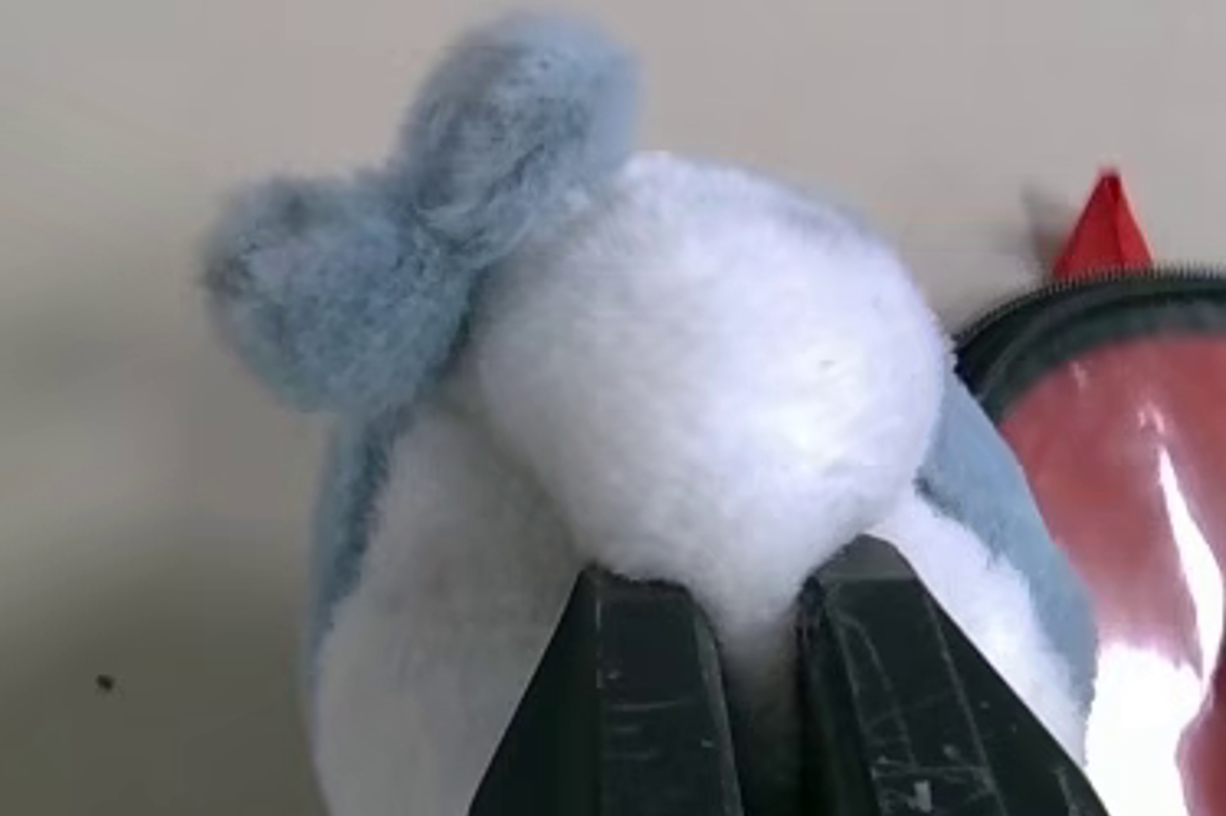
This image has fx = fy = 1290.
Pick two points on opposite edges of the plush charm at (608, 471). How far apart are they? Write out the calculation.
Actual size ≈ 5.6 cm
Edges: (309, 608), (935, 322)
Size in the image = sqrt((935 - 309)^2 + (608 - 322)^2) = 688 px
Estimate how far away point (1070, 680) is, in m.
0.102
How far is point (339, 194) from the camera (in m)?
0.097
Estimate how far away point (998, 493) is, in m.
0.106
